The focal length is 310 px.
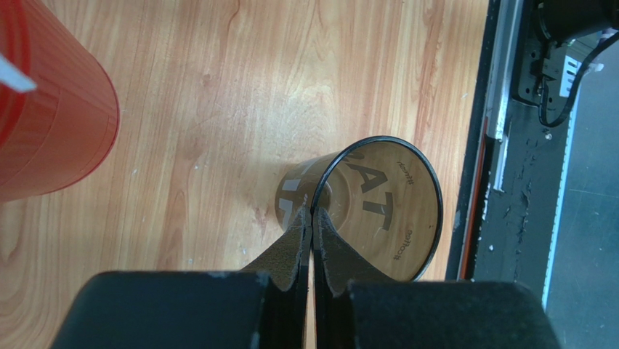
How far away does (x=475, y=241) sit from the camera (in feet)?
1.128

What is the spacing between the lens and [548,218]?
1.231 ft

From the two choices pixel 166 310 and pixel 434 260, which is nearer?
pixel 166 310

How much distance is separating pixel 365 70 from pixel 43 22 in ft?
0.736

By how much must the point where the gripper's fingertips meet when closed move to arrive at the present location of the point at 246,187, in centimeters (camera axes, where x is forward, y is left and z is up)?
(9.5, 5.2, 1.0)

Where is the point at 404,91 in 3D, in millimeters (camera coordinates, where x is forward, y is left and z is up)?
(295, -84, 80)

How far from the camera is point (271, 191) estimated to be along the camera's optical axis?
25.2 cm

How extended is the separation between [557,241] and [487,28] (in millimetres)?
271

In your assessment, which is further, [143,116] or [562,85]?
[562,85]

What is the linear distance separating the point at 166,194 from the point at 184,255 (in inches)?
1.84

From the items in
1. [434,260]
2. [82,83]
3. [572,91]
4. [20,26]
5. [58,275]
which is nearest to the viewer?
[20,26]

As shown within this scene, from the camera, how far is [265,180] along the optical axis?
249mm

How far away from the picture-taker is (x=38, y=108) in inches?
3.84

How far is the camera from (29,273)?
195 millimetres

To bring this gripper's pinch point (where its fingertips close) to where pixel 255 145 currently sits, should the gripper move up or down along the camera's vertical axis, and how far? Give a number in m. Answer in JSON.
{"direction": "up", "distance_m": 0.044}

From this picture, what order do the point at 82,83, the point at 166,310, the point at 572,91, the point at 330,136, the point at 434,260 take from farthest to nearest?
the point at 572,91
the point at 434,260
the point at 330,136
the point at 82,83
the point at 166,310

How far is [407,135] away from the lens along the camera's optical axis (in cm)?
29.9

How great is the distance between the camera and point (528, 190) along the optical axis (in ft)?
1.183

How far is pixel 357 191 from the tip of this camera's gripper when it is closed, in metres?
0.072

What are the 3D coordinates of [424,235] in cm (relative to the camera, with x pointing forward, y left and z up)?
(17.1, -6.0, -3.2)

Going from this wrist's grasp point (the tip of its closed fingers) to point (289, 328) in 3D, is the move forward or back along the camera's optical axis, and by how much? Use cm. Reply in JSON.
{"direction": "back", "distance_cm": 9.6}

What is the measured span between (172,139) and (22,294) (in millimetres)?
133

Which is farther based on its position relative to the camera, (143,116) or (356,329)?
(143,116)

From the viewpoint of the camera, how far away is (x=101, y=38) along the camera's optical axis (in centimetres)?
20.3

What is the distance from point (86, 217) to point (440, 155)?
30.3cm

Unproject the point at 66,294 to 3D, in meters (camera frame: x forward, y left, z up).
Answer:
(0.203, 0.163, -0.076)

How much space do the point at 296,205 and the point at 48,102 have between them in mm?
114
